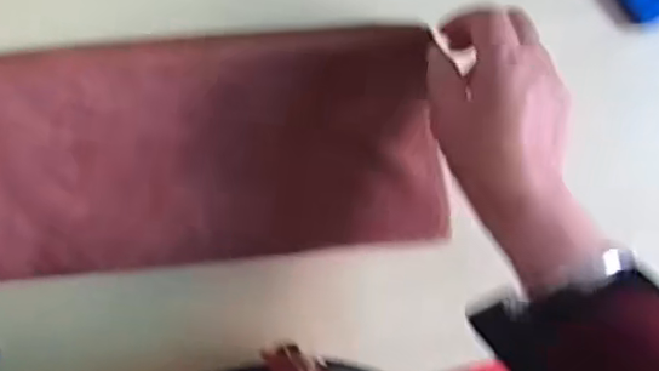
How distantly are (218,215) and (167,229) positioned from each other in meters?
0.035

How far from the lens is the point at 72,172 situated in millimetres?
456

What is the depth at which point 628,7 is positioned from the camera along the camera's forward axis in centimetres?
53.9

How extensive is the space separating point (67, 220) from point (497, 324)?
274 millimetres

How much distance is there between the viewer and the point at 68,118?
1.501 ft

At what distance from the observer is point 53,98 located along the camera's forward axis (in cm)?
45.7

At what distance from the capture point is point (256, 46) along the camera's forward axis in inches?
18.32

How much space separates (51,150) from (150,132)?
7.0cm

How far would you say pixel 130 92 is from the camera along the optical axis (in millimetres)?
462

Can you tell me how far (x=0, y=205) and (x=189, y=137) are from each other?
13.7cm

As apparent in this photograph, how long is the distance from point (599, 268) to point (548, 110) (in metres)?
0.091

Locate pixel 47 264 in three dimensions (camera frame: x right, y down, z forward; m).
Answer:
(-0.187, 0.053, 0.445)

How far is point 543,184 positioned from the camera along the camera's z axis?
411 millimetres

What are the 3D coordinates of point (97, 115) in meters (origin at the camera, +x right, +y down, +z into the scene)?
(-0.159, -0.048, 0.460)

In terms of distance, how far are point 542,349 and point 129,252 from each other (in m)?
0.249

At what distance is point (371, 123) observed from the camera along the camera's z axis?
0.469 m

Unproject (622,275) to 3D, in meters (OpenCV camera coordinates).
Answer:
(0.141, 0.044, 0.388)

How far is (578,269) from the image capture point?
0.392m
